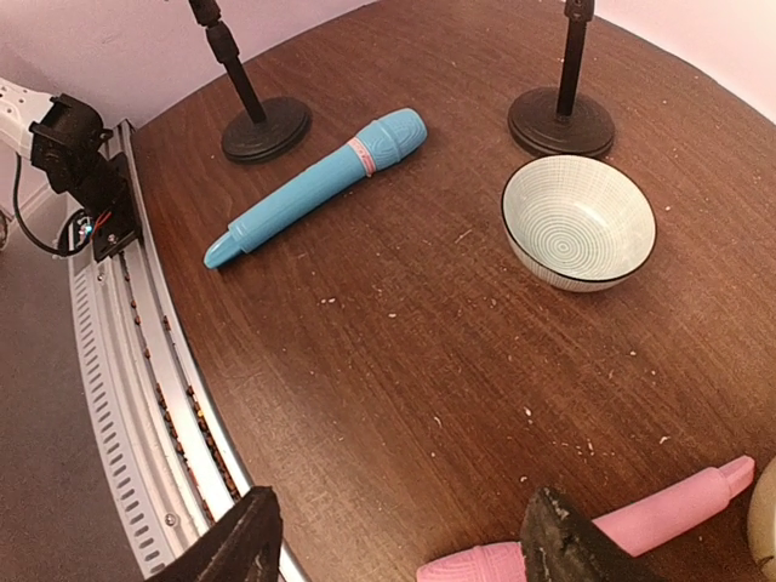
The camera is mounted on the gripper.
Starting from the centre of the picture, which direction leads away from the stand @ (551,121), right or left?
left
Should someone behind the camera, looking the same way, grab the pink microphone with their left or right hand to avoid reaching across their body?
right
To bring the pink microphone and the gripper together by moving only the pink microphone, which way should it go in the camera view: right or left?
left
